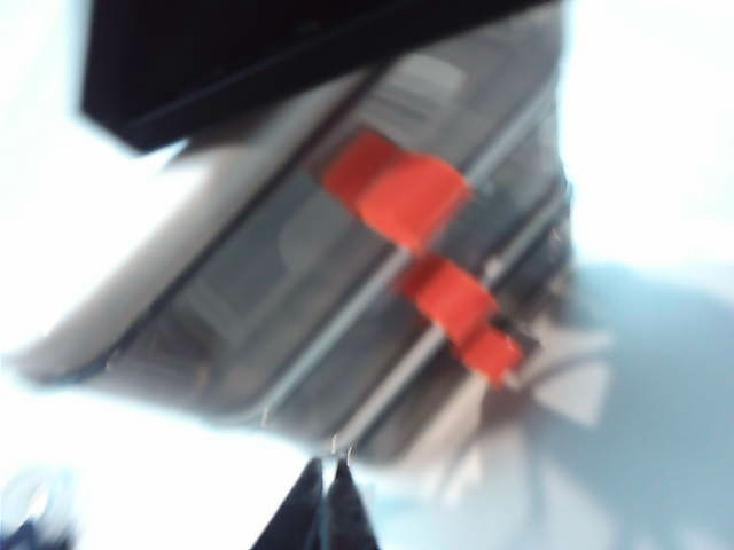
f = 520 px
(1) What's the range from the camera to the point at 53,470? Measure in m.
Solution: approx. 0.253 m
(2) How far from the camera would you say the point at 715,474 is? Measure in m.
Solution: approx. 0.164 m
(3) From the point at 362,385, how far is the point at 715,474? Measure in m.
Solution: approx. 0.115 m
